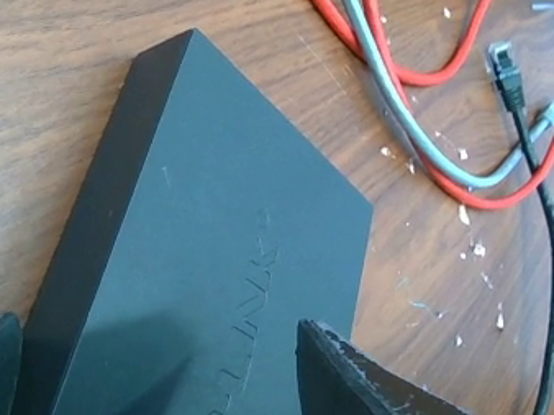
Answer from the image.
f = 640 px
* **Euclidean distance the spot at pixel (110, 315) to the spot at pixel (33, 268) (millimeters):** 29
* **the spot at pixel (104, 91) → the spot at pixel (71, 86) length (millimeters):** 11
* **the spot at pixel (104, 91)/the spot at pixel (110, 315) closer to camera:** spot at pixel (110, 315)
